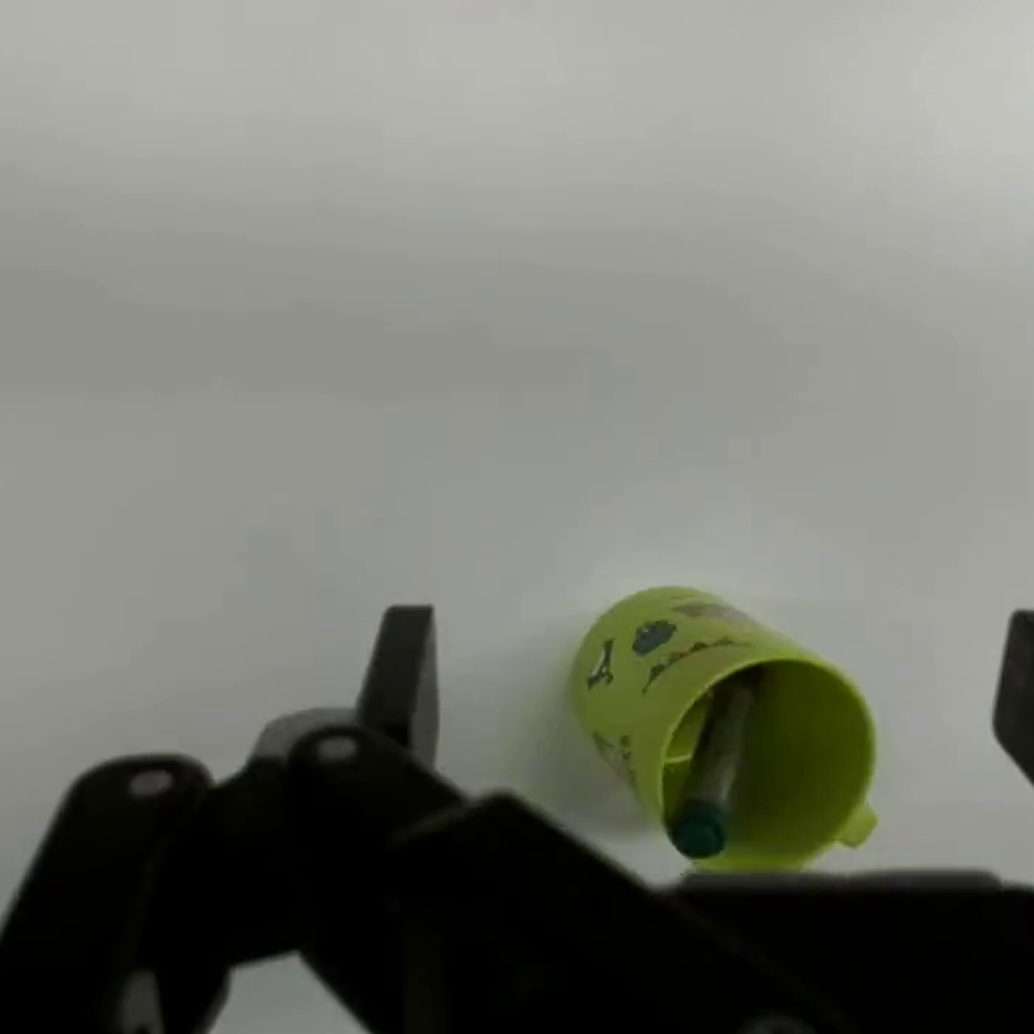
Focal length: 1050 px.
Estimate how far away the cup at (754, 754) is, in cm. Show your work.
Physical span ≈ 12.3 cm
Edge pixels: (613, 608), (842, 844)
Apparent span = √((842 − 613)² + (844 − 608)²) = 329 px
Distance = focal length × physical span ÷ apparent span = 1050 × 12.3 ÷ 329 = 39.3 cm
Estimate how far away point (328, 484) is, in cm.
39.5
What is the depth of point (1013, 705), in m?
0.156
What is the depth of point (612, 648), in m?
0.408
